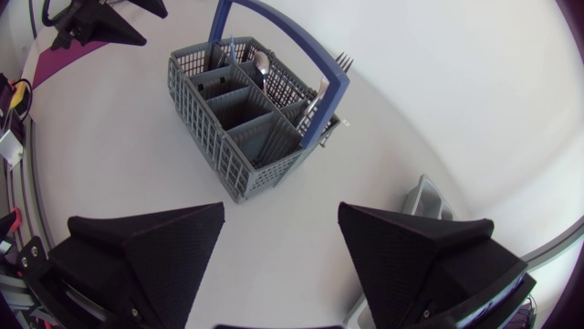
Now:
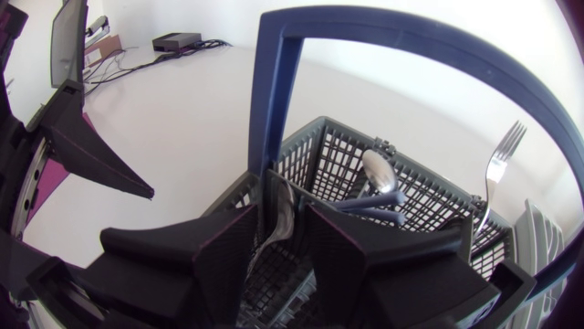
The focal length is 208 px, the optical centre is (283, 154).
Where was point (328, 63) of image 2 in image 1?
[306, 30]
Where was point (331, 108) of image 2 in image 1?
[285, 54]
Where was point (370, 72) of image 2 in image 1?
[335, 45]
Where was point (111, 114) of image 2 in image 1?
[139, 18]
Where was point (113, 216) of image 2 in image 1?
[127, 70]
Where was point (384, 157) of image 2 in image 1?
[268, 57]
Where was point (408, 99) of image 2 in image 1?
[356, 73]
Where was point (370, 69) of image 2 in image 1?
[335, 43]
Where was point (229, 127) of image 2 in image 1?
hidden
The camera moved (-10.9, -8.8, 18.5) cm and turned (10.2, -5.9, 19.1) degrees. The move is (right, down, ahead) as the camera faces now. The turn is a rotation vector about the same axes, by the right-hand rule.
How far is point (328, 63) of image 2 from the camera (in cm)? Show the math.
In image 1: (306, 30)
Lens distortion: too large to triangulate
Estimated depth ~ 56.7 cm
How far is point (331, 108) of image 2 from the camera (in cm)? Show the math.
In image 1: (285, 54)
Lens distortion: too large to triangulate
Estimated depth ~ 40.2 cm
